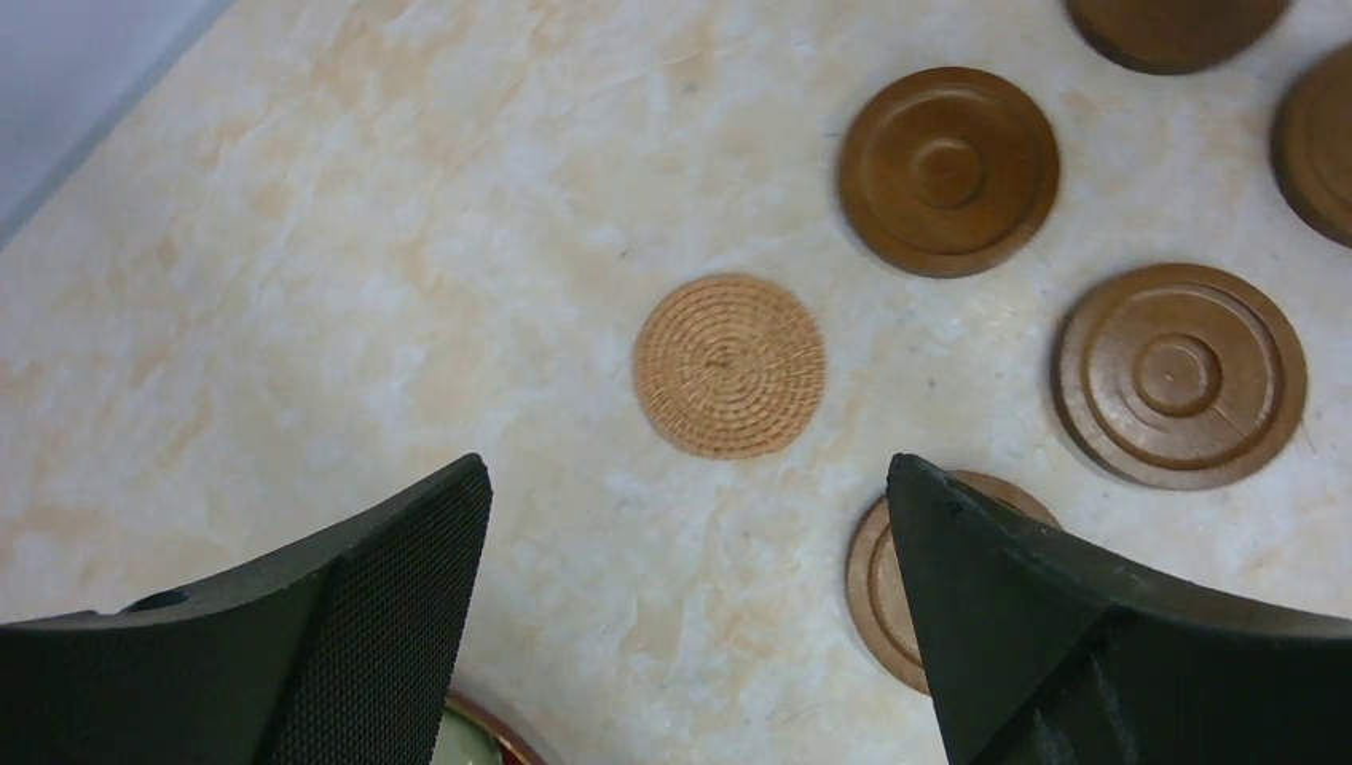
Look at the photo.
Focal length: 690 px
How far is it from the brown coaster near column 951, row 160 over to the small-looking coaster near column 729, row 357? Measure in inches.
6.1
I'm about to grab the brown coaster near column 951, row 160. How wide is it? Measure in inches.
4.3
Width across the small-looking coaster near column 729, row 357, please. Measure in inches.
3.9
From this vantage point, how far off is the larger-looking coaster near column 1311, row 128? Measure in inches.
12.9
